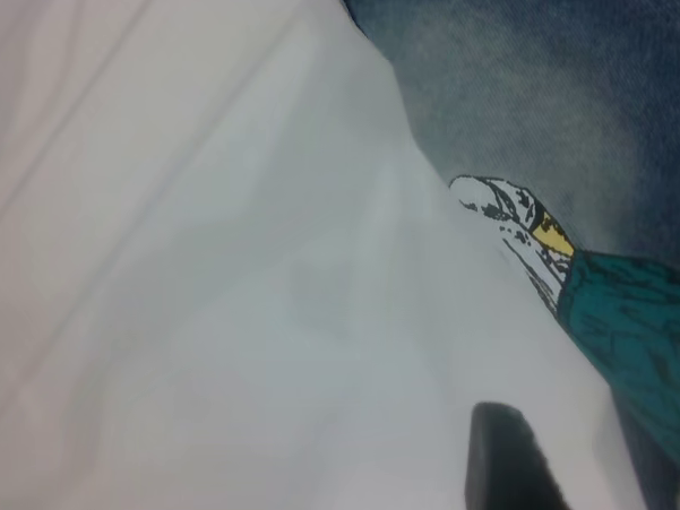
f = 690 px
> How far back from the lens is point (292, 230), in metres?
About 0.292 metres from the camera.
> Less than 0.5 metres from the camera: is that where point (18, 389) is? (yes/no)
yes
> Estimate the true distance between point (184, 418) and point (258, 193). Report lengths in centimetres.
Best guess: 10.4 centimetres.
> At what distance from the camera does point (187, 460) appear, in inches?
11.7 inches from the camera.
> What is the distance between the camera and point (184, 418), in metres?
Around 0.302 metres.
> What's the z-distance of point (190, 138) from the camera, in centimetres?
Its depth is about 32.5 centimetres.
